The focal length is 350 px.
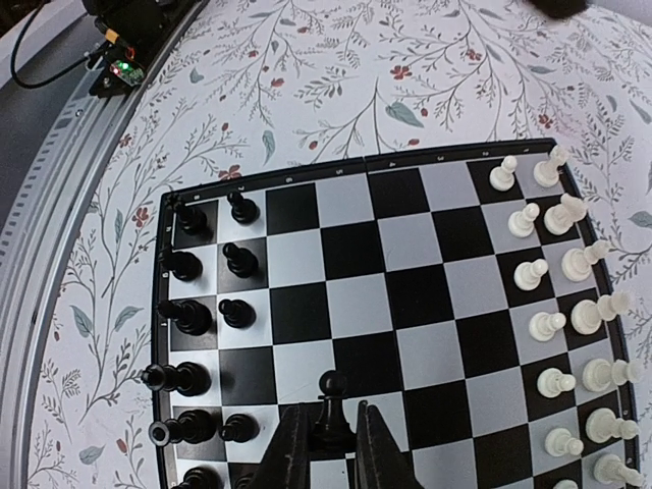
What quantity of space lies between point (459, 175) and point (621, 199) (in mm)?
143

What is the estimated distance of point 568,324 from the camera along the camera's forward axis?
15.8 cm

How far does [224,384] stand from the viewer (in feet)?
0.560

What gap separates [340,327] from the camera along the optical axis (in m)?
0.176

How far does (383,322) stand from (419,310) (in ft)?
0.065

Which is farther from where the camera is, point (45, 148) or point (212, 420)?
point (45, 148)

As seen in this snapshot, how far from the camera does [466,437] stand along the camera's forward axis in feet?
0.479

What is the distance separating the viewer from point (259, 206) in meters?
0.210

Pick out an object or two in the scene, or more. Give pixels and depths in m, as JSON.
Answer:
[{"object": "board", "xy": [338, 166], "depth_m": 0.214}, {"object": "black pawn", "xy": [329, 399], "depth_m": 0.088}]

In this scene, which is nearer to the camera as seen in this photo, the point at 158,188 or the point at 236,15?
the point at 158,188

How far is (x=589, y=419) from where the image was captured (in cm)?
13.5

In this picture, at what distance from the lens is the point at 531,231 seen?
0.581 feet

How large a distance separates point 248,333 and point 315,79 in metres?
0.208

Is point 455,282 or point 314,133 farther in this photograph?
point 314,133

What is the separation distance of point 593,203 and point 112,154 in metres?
0.402

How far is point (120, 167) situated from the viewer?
0.263 metres

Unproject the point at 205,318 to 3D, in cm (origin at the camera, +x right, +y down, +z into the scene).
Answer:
(-6.8, 4.2, 18.3)

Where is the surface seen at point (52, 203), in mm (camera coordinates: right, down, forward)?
(-265, -37, 261)
